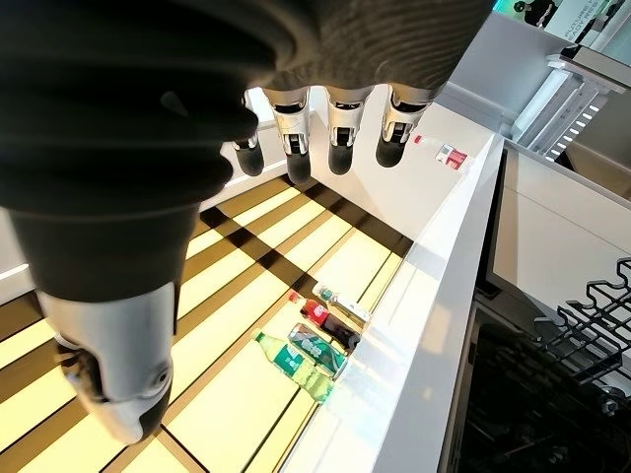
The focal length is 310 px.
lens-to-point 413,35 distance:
3 inches
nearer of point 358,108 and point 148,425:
point 148,425
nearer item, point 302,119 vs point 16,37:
point 16,37
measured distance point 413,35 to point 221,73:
2 inches
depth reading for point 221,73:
2 inches
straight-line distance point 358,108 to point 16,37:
4 inches
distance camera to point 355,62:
3 inches
